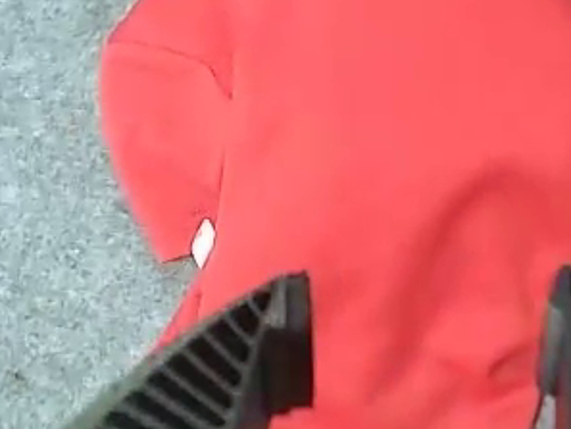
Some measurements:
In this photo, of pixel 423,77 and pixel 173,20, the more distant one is pixel 173,20.
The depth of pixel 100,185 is 15.1 inches.
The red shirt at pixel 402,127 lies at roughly 11.0 inches from the camera.
